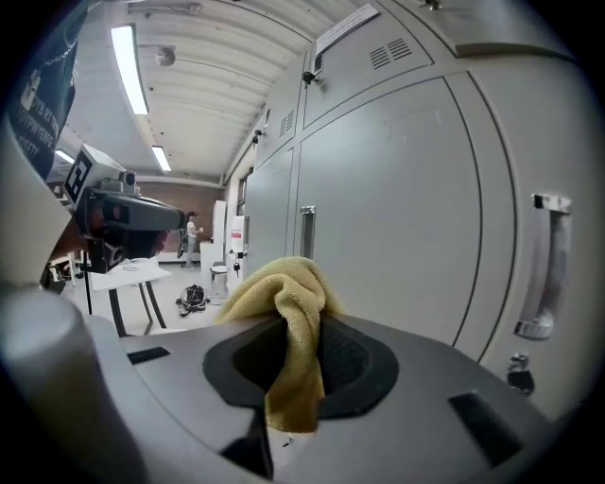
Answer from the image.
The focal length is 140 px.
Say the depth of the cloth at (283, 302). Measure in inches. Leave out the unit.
3.6

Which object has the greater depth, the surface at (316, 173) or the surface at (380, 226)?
surface at (316, 173)

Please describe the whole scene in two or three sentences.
A yellow cloth is held in a gripper in the foreground, with tall grey metal cabinets fitted with handles and locks on the right. On the left, dark robotic equipment bearing a black-and-white marker stands near a white table. In the background, a person stands in a room with a pale ribbed ceiling and bright strip lights.

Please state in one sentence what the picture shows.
The picture shows a wide-angle view from a gripper holding a yellow cloth beside a row of grey metal cabinets in an indoor workspace.

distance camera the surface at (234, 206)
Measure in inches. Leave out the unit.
148.7

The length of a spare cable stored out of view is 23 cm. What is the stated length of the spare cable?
The stated length of the spare cable is 23 cm.

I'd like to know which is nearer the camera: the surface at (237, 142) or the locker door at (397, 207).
locker door at (397, 207)

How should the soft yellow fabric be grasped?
By pinching a fold of it.

